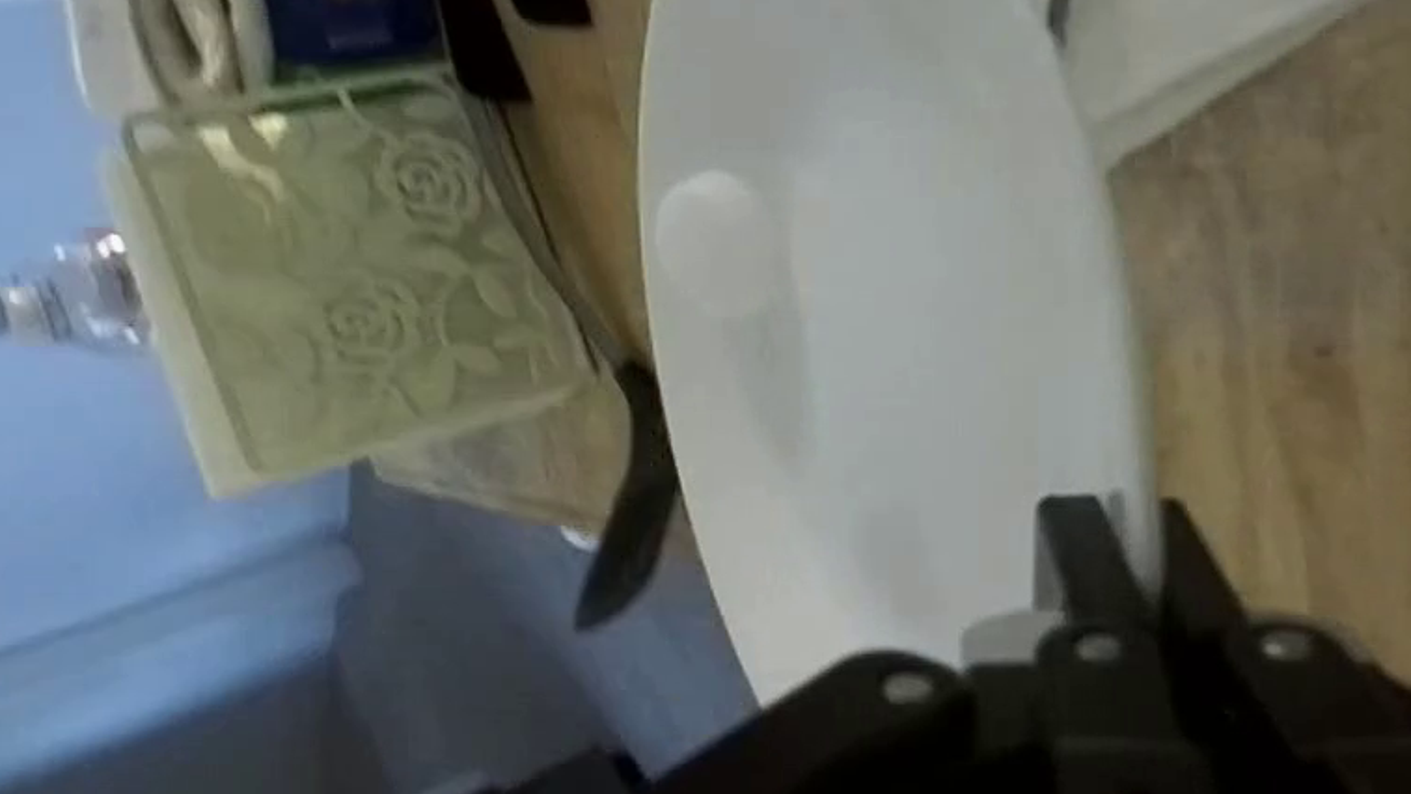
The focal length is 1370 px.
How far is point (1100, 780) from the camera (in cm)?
10.0
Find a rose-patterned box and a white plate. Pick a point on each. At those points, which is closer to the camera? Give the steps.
Rose-patterned box: pixel (358, 274), depth ≈ 58.8 cm
White plate: pixel (880, 196), depth ≈ 20.6 cm
Compare the depths: 20.6 < 58.8
Closer: white plate
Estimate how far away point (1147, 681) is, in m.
0.12
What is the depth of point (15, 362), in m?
2.95
